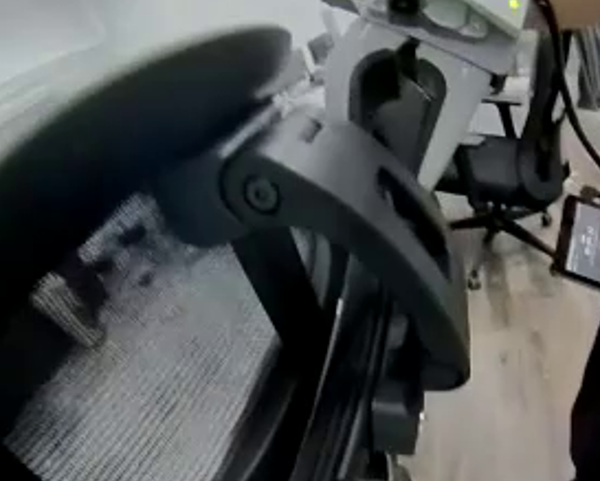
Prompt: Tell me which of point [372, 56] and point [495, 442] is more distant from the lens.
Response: point [495, 442]

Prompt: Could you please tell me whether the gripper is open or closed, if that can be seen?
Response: I can't tell from this photo, as no gripper jaws are clearly visible.

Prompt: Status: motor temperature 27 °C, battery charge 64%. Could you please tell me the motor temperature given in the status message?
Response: The motor temperature is 27 °C.

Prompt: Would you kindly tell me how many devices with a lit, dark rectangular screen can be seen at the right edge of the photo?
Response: There is one such device at the right edge.

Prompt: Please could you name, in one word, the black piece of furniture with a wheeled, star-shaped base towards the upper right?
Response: Chair

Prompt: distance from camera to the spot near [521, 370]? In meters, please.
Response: 1.132

